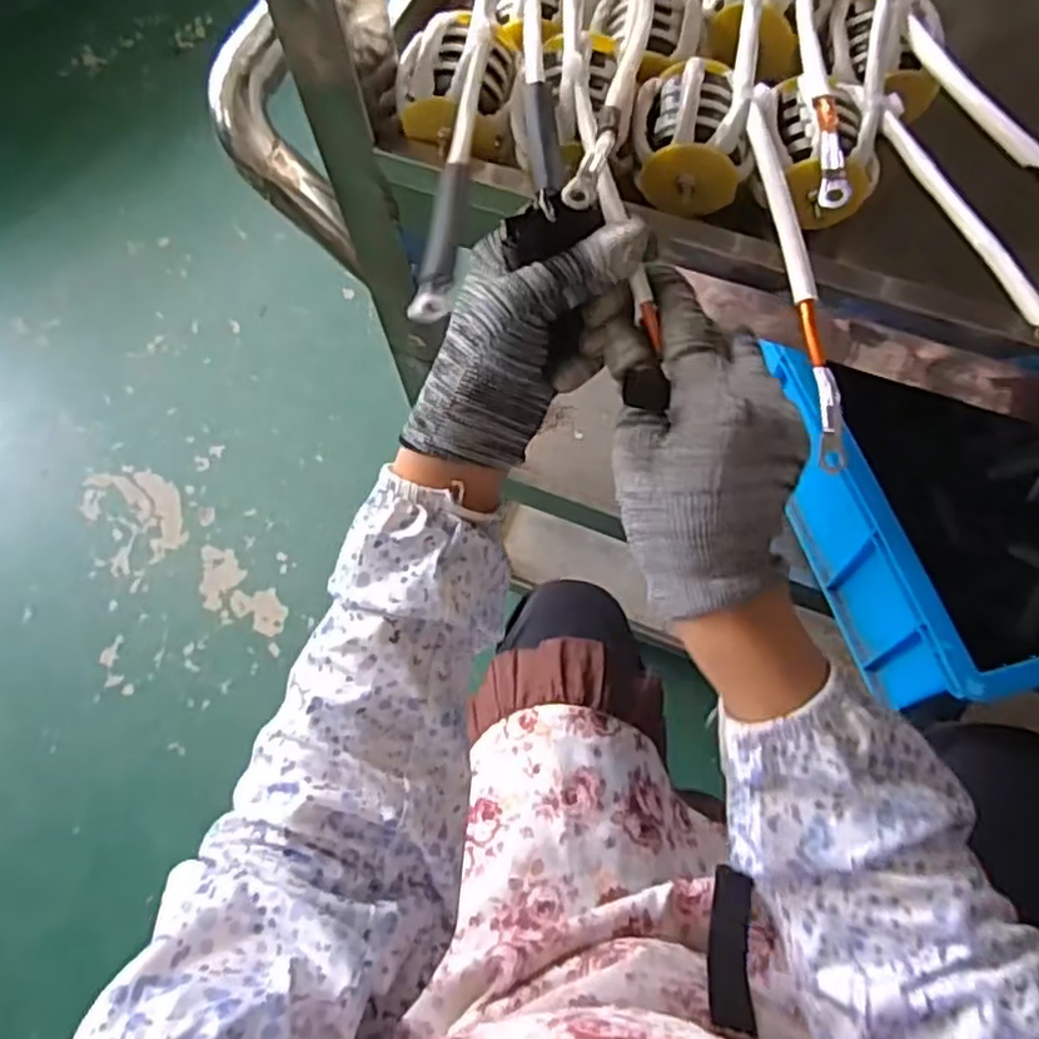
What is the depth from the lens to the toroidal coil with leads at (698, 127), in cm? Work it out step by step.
Opposite edges: (693, 57), (692, 219)
True span across the view ≈ 7.4 cm
Span in the image = √((693 - 692)² + (219 - 57)²) = 162 px
Focal length ≈ 790 px
Depth = focal length · true span / span in the image = 790 · 7.4 / 162 = 36.1 cm
